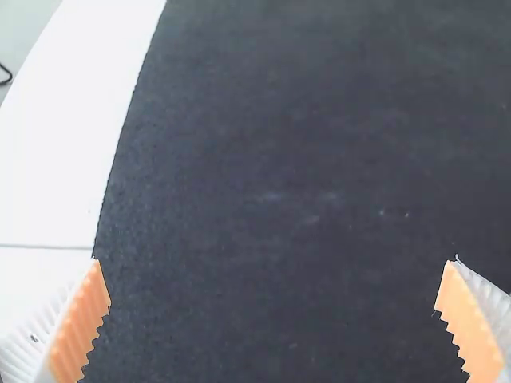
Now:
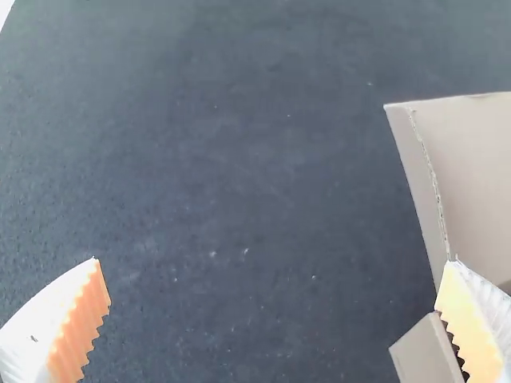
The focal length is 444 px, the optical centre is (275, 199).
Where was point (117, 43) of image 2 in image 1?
[300, 27]
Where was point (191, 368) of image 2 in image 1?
[352, 298]
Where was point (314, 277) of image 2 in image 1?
[454, 244]
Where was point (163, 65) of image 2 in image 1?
[344, 55]
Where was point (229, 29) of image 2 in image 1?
[398, 37]
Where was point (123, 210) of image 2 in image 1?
[309, 165]
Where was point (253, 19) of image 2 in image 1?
[417, 32]
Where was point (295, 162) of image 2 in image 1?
[449, 155]
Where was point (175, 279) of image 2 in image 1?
[349, 226]
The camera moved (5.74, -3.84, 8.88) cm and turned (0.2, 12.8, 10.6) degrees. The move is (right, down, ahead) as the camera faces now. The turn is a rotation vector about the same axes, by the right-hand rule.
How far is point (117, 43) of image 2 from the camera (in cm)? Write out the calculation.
Match in image 1: (300, 27)
Lens distortion: too large to triangulate
Depth ≈ 48.6 cm
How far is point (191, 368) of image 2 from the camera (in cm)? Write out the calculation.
Match in image 1: (352, 298)
Lens distortion: too large to triangulate
Depth ≈ 28.5 cm
